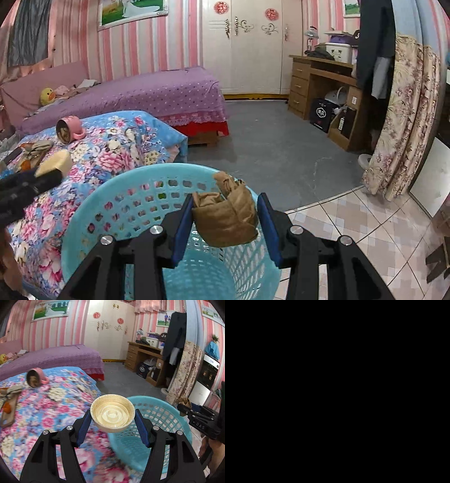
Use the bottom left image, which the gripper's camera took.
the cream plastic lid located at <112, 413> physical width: 6 cm
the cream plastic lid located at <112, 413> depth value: 11 cm
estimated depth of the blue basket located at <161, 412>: 27 cm
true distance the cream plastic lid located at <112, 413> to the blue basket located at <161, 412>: 25 cm
